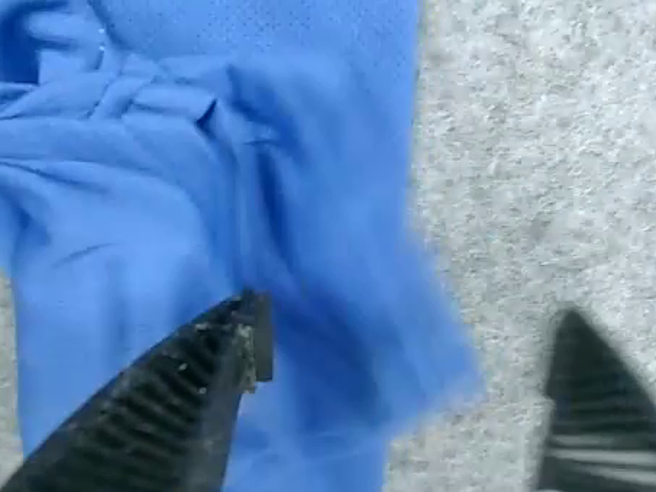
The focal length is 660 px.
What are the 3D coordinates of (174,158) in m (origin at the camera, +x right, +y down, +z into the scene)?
(-0.036, -0.021, 0.154)

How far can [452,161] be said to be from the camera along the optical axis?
18.0 centimetres

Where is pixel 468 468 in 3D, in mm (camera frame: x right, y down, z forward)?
(47, 75, 226)

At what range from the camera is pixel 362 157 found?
16.9 centimetres

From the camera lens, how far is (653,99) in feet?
0.59

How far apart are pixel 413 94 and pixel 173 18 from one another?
6.3 centimetres

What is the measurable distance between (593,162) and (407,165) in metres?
0.05

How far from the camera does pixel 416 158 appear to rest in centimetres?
17.8

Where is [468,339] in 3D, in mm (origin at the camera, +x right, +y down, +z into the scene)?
(43, 29, 204)

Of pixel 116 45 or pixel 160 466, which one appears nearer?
pixel 160 466

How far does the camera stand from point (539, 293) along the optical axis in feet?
0.66

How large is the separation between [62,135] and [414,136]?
8.7 centimetres

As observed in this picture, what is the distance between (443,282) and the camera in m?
0.20

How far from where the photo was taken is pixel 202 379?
0.11 m

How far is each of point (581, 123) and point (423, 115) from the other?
0.148 ft

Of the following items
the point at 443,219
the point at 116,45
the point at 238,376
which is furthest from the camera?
the point at 443,219

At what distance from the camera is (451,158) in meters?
0.18

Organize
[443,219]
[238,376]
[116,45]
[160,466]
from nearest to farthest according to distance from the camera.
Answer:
[160,466]
[238,376]
[116,45]
[443,219]

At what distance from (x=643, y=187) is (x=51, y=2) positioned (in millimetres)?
163

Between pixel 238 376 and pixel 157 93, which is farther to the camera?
pixel 157 93

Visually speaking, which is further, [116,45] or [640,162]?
[640,162]

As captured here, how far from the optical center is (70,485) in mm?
83

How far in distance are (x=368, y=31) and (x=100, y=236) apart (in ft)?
0.27
